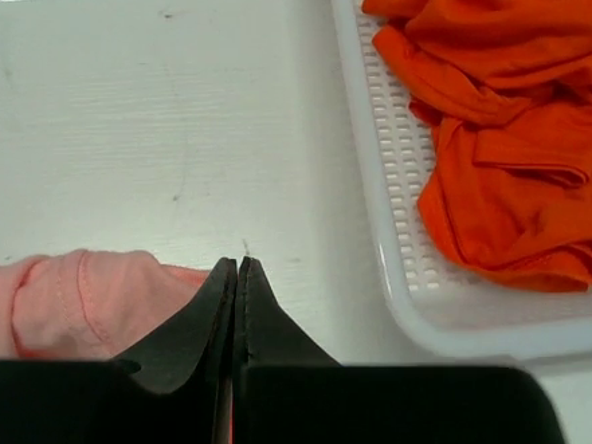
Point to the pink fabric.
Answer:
(34, 301)

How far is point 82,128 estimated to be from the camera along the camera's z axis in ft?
1.260

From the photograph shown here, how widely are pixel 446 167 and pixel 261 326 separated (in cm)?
32.5

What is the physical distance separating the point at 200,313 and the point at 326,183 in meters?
0.305

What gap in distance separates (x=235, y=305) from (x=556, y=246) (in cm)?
29.6

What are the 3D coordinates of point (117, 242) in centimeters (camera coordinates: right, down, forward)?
(-12.6, 1.4, 36.5)

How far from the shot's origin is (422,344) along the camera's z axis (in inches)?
10.68

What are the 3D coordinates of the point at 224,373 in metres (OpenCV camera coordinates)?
(-0.010, 0.021, 0.072)

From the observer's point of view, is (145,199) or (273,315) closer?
(273,315)

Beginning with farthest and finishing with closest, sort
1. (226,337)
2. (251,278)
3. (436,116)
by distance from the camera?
(436,116), (251,278), (226,337)

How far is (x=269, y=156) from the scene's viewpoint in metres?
0.399

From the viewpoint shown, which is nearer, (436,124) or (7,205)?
(7,205)

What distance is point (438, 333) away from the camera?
272 mm

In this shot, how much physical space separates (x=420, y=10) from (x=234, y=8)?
150 millimetres

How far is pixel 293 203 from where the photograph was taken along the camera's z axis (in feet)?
1.283

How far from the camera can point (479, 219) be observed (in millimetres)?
382

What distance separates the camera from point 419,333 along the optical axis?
0.272m

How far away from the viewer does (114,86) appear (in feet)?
1.301
